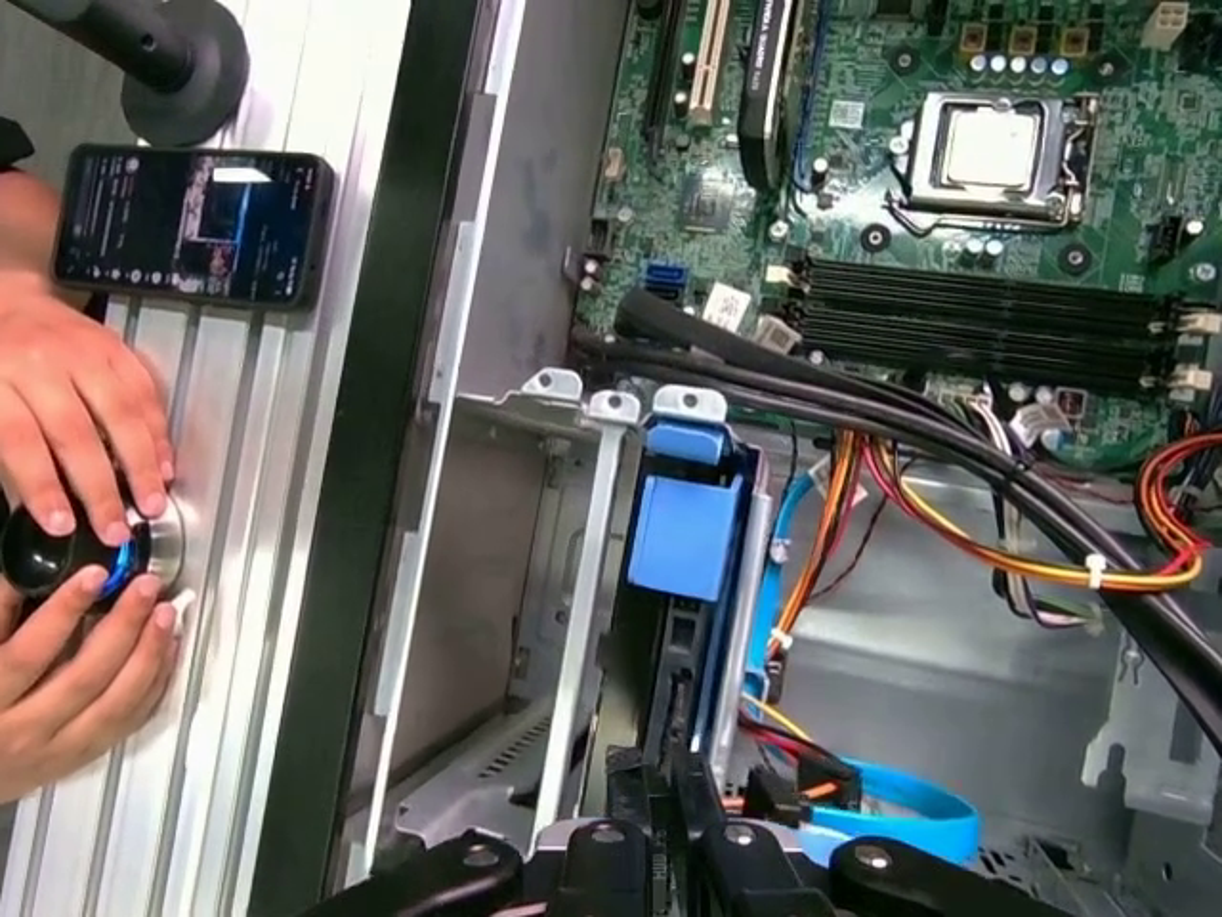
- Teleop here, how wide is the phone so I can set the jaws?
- I'd say 77 millimetres.
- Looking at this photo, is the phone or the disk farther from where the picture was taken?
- It's the phone.
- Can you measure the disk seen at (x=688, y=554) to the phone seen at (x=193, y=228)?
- Approximately 348 millimetres.
